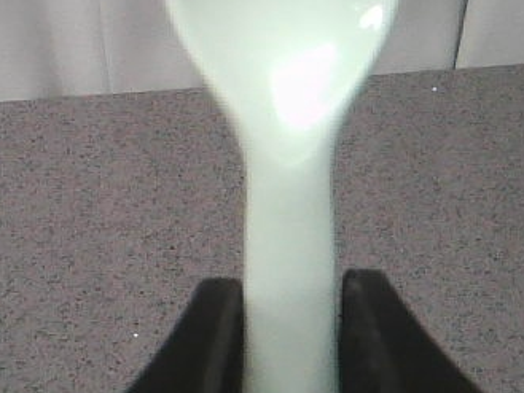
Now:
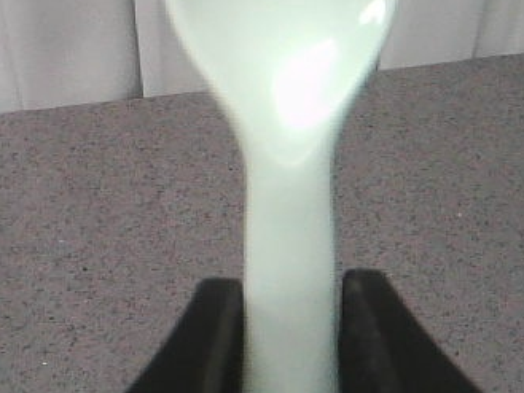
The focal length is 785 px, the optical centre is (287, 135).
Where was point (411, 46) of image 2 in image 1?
[490, 46]
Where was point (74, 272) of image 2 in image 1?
[161, 250]
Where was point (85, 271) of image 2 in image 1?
[172, 249]
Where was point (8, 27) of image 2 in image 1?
[103, 12]
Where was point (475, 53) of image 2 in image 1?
out of view
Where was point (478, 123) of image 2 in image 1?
out of view
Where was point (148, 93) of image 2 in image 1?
hidden
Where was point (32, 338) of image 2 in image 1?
[123, 310]
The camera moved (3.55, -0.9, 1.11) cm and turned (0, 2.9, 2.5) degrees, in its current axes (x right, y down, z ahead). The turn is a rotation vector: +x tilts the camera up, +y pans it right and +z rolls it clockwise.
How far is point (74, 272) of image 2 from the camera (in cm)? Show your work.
In image 1: (161, 250)
Lens distortion: small
With the camera's turn undone = (161, 250) rotated by (0, -2.9, -2.5) degrees = (125, 257)
Shift in x = 125 - 74 = 51 px
Pixels from centre = 125 - 287 = -162 px
Depth = (focal length * move right - pixels from centre * move ahead) / shift = (785 * 3.55 - (-162) * 1.11) / 51 = (2786.75 - (-179.82)) / 51 = 2966.57 / 51 = 58.2 cm
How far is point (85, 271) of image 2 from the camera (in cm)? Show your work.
In image 1: (172, 249)
Lens distortion: small
With the camera's turn undone = (172, 249) rotated by (0, -2.9, -2.5) degrees = (136, 256)
Shift in x = 136 - 85 = 51 px
Pixels from centre = 136 - 287 = -151 px
Depth = (focal length * move right - pixels from centre * move ahead) / shift = (785 * 3.55 - (-151) * 1.11) / 51 = (2786.75 - (-167.61)) / 51 = 2954.36 / 51 = 57.9 cm
